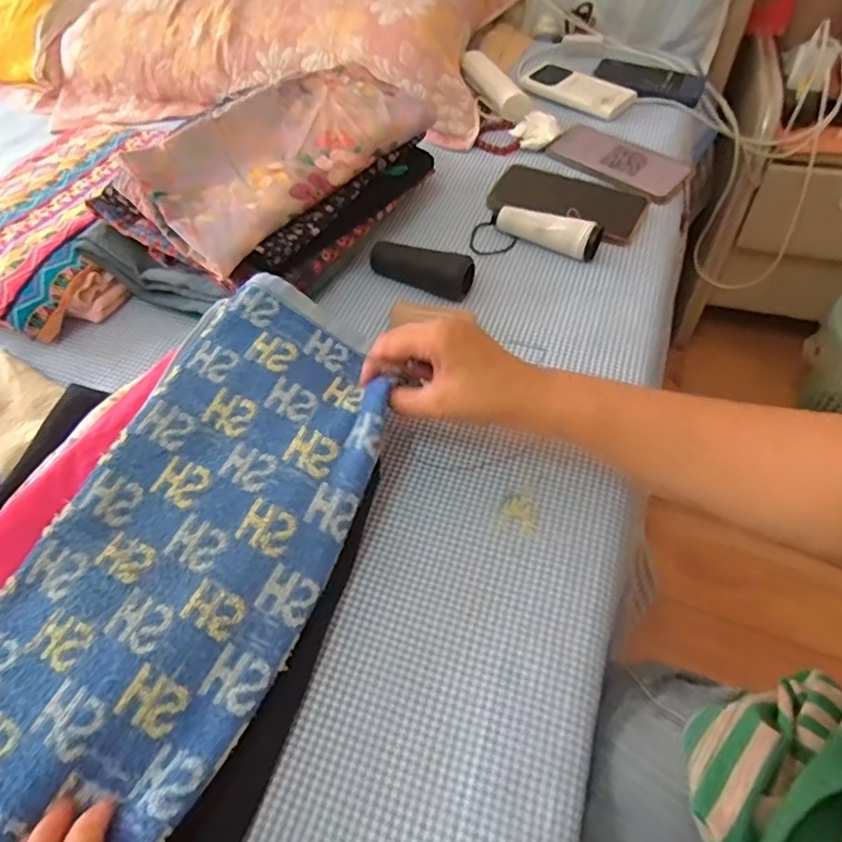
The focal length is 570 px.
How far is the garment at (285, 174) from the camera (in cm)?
58.1
